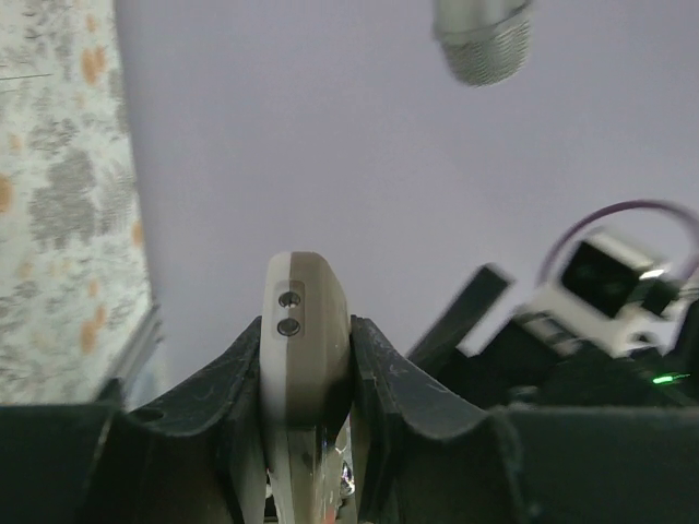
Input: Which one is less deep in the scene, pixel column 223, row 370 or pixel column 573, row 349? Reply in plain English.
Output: Pixel column 223, row 370, by the look of it.
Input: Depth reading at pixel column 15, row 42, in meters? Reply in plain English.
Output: 0.372m.
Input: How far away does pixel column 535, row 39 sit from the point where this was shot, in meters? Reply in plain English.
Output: The camera is 0.690m from pixel column 535, row 39.
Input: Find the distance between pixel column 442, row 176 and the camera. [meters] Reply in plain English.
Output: I'd say 0.745m.
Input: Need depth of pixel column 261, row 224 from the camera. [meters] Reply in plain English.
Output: Approximately 0.741m.
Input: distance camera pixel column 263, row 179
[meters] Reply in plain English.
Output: The depth is 0.717m.
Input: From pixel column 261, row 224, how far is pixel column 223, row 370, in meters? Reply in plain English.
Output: Around 0.661m.
